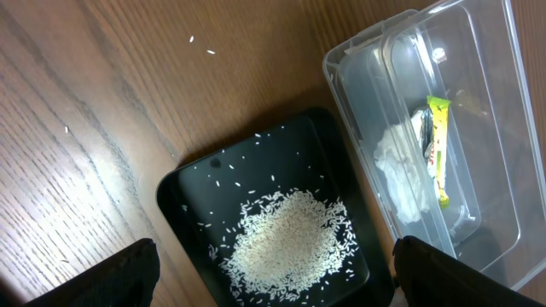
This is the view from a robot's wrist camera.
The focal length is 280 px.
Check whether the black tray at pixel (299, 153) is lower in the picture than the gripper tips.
no

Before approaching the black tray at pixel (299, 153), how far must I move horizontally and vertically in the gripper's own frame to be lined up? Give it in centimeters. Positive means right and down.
(2.8, 6.8)

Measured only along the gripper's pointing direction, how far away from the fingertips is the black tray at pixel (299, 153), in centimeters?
21.6

